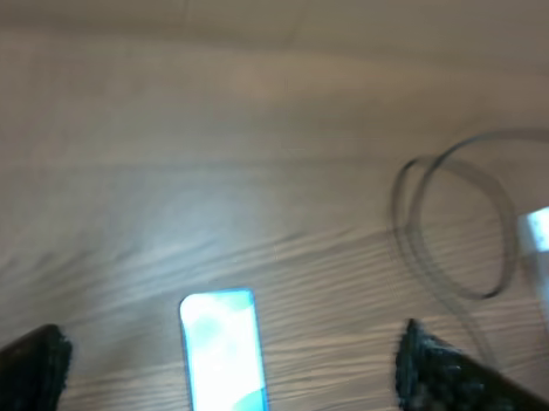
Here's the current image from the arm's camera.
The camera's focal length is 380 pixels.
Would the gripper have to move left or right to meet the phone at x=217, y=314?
left

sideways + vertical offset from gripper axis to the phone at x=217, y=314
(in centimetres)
left 2.1 centimeters and down 19.7 centimeters

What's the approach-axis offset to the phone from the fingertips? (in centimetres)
23.7 centimeters

